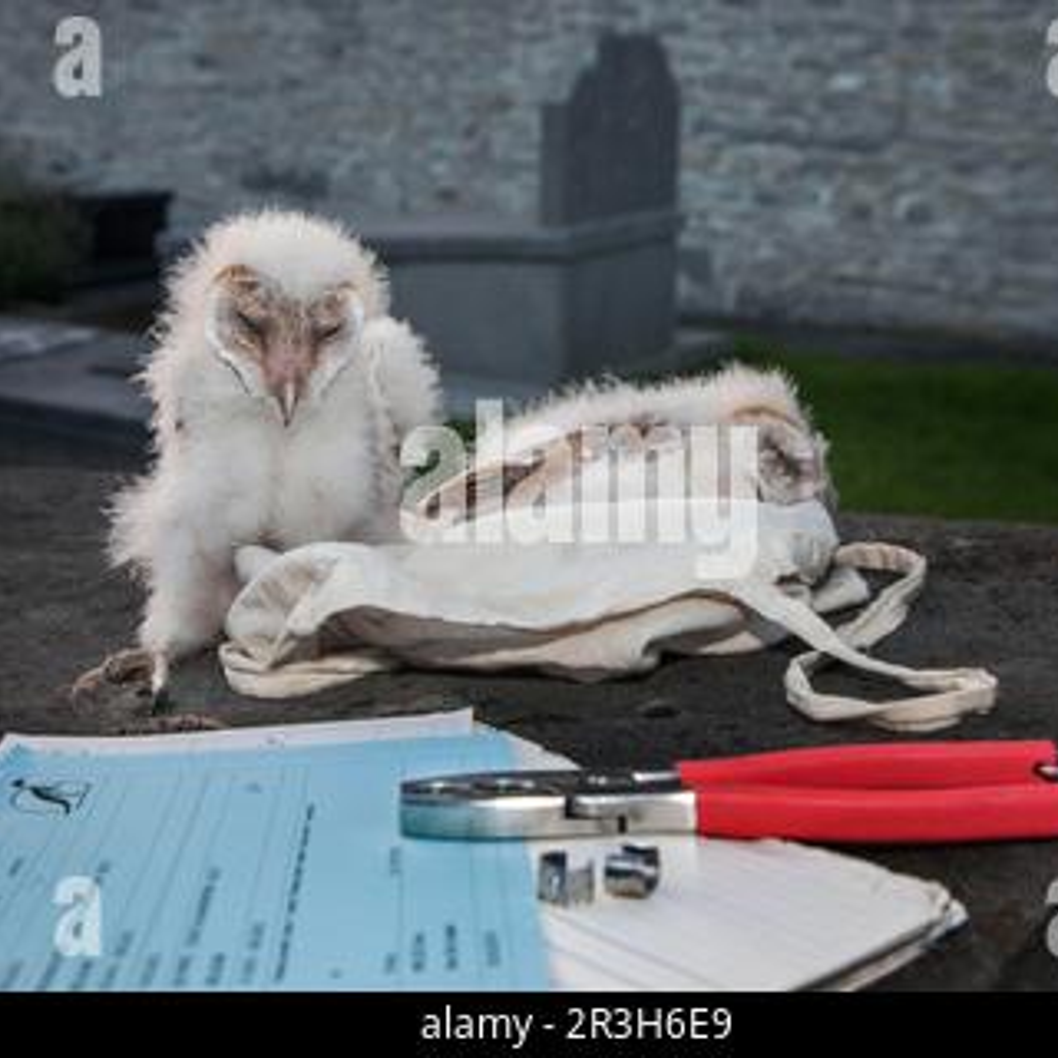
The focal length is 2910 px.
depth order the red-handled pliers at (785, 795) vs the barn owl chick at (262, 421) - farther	barn owl chick
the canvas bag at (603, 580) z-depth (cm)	117
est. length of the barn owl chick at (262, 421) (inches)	8
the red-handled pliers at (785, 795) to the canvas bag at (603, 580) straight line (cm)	21
